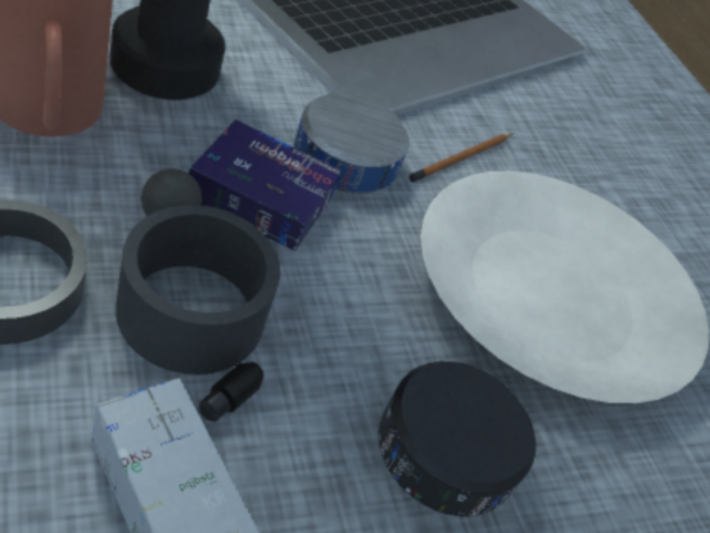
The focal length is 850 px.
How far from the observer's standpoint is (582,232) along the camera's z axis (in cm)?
67.4

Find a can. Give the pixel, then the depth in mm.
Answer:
(354, 140), 631 mm

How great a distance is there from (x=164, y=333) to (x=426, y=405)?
0.152m

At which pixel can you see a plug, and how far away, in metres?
(231, 391), 0.474 metres

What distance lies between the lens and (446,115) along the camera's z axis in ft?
2.455

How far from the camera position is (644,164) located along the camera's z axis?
0.781 meters

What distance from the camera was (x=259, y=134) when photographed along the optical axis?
24.27 inches

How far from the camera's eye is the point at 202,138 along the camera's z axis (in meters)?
0.639

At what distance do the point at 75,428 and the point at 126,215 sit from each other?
0.541 ft

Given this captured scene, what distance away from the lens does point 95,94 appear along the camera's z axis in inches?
23.43

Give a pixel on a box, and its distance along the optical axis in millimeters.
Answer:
(265,183), 583 millimeters

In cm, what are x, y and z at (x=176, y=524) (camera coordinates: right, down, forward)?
(-8.3, 11.9, 39.6)

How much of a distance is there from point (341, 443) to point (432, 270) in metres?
0.142

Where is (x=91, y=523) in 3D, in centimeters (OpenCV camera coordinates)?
(-13.1, 12.7, 42.1)

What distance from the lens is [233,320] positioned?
0.470 meters

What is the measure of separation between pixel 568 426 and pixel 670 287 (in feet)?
0.526

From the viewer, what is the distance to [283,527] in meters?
0.450
